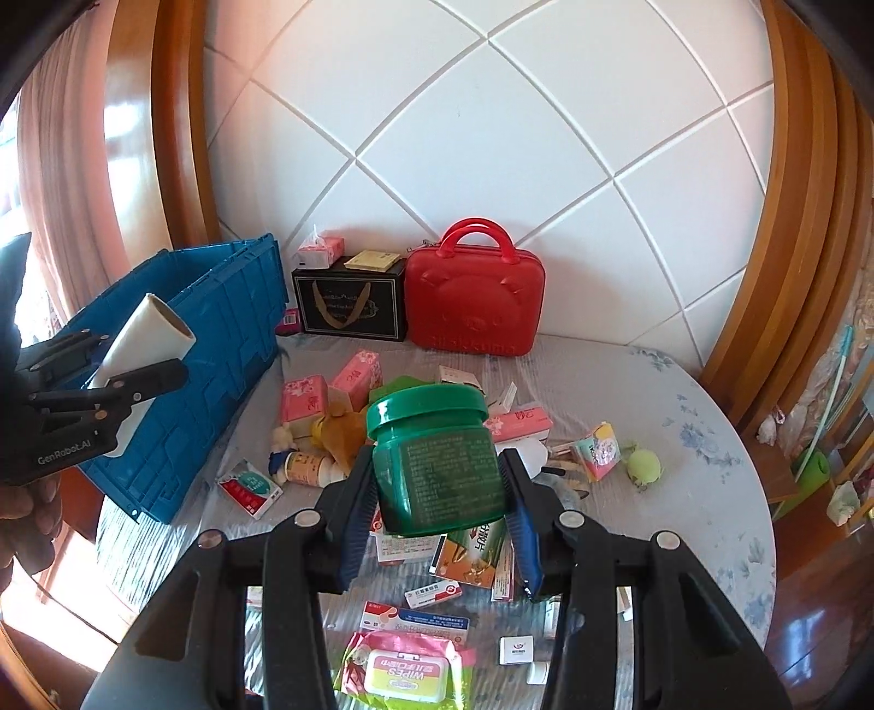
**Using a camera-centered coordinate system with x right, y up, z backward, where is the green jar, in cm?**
[0.0, -2.5, -8.8]

